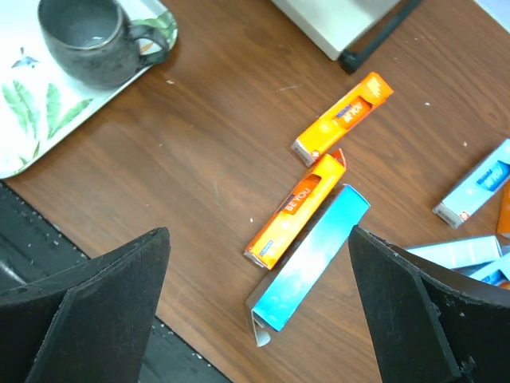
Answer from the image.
Query: Is the target, the orange box @ (369, 95), left or right of where the fingers are?
Result: right
Query: Relative to where the hand is now, is the shiny blue box @ (275, 299) left or right?
Result: right
Query: how far in front of the tool tip is the shiny blue box @ (275, 299), along the approach
Result: 5.1 cm
Query: Can you confirm the tray @ (45, 104) lies to the right of the end effector? Reply YES or NO.
Result: NO
